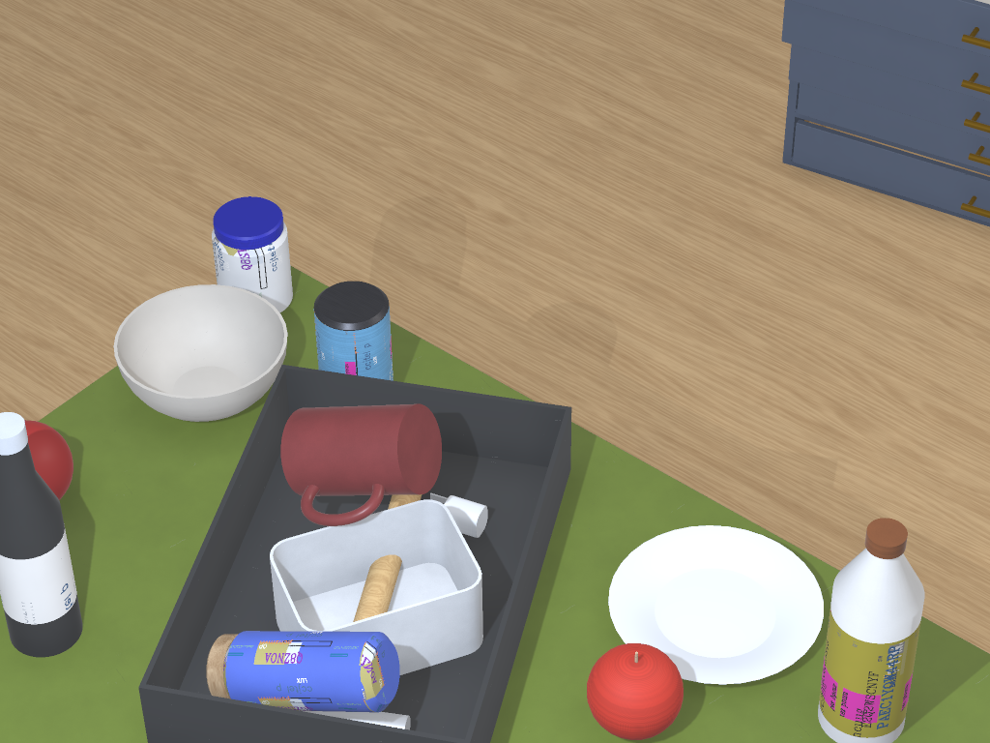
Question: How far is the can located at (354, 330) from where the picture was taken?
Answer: approx. 6.8ft

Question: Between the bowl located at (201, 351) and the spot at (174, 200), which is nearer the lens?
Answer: the bowl located at (201, 351)

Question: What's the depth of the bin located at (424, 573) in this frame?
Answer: approx. 6.6ft

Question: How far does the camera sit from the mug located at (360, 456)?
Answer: approx. 6.4ft

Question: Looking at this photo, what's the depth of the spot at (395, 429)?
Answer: approx. 6.3ft

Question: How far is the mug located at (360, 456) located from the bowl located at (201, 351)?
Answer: approx. 1.1ft

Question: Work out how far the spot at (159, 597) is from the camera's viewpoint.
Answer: approx. 6.6ft

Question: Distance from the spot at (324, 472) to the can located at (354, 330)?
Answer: approx. 0.5ft

